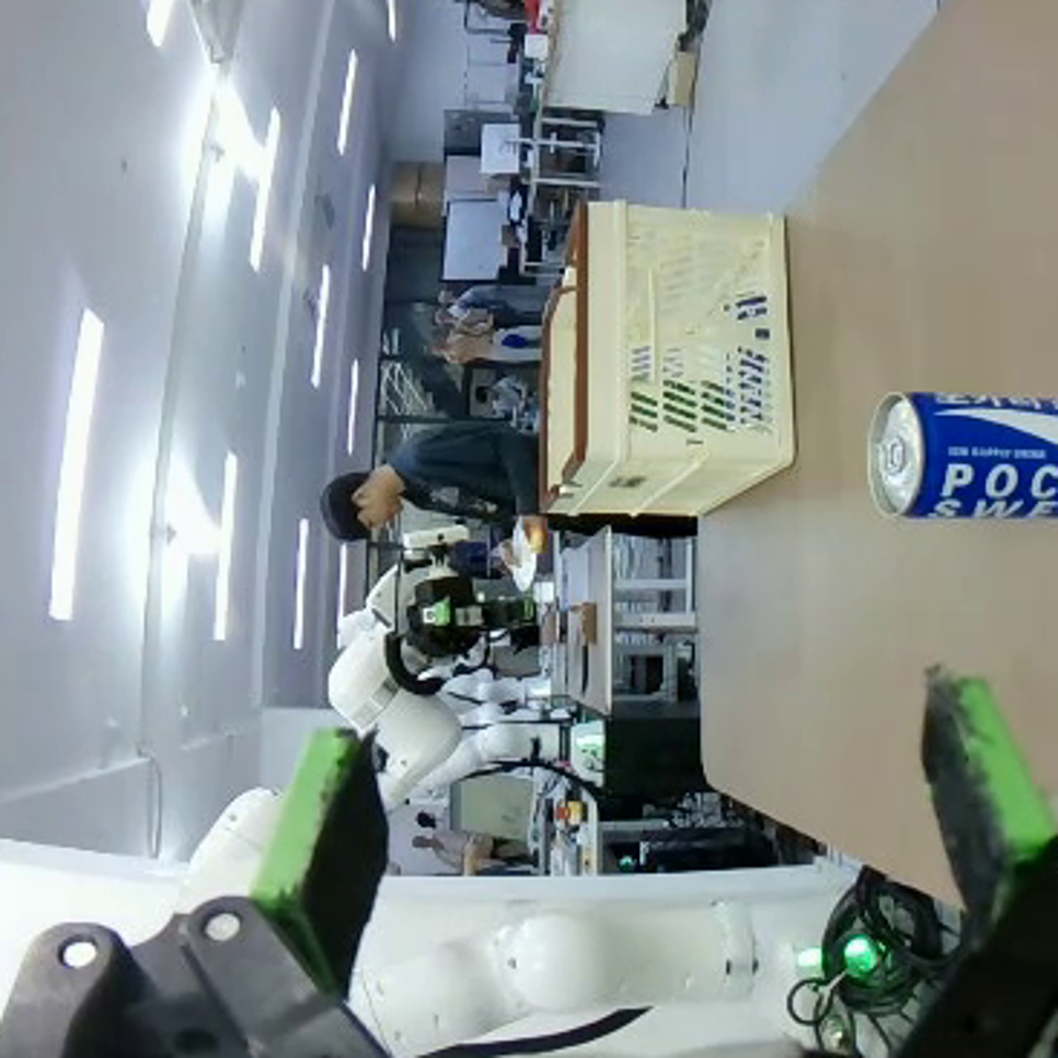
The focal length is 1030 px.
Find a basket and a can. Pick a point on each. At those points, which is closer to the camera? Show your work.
Basket: at (667, 327), depth: about 95.3 cm
Can: at (947, 456), depth: about 40.7 cm
Comparison: 40.7 < 95.3
Closer to the camera: can
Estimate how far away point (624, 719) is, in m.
2.639
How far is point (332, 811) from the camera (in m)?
0.118
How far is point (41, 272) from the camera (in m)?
2.599
